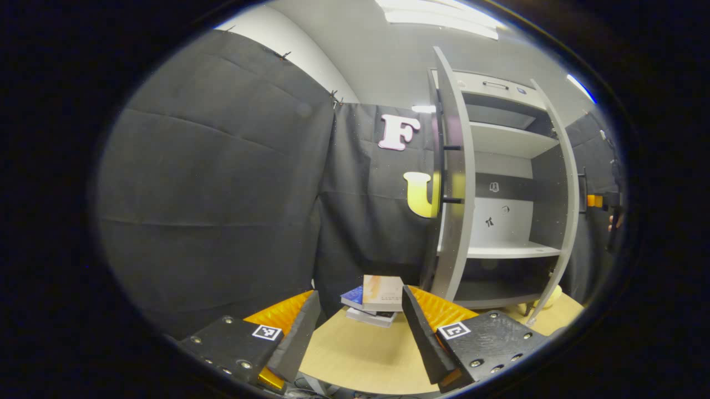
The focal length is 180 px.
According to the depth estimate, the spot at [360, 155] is 0.965 m from the camera.
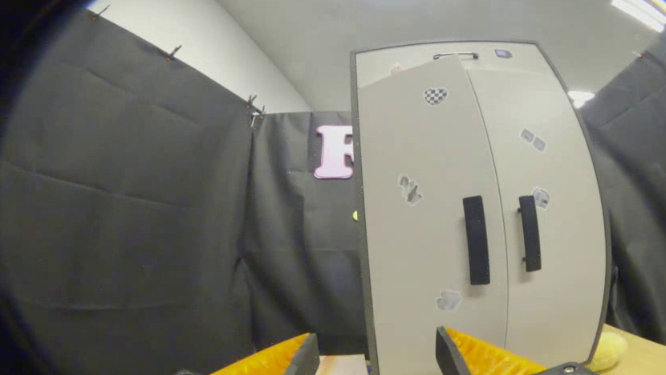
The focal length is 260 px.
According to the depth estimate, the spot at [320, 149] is 1.119 m from the camera.
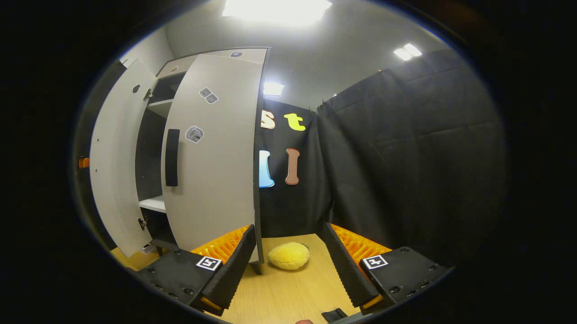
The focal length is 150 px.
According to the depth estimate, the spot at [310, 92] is 1.467 m from the camera.
